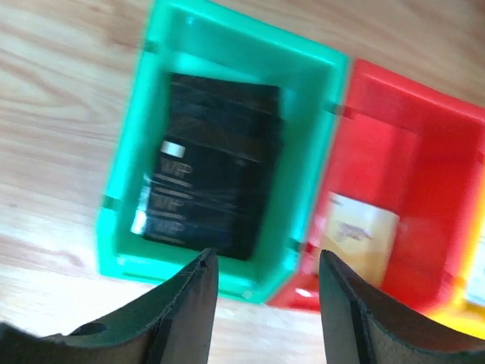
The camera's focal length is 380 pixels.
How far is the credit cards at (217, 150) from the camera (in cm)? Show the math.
Physical size ~ 13.0 cm
Edge pixels: (197, 249), (232, 82)
Size in the image = sqrt((232 - 197)**2 + (249 - 82)**2) = 171 px
Depth = focal length * physical size / size in the image = 380 * 13.0 / 171 = 28.9 cm
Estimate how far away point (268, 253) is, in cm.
27.1
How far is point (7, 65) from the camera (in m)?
0.255
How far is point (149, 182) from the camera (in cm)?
27.5
